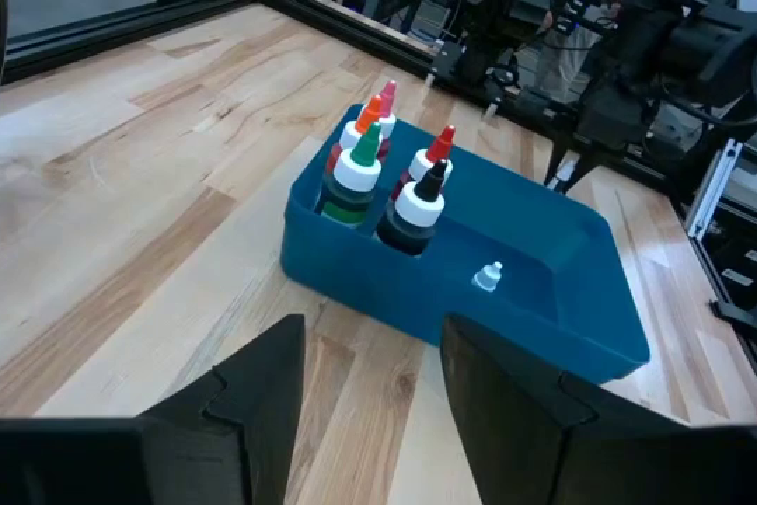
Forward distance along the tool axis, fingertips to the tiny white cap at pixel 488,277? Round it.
21 cm
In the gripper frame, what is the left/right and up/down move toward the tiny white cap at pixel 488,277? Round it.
right by 10 cm and down by 7 cm
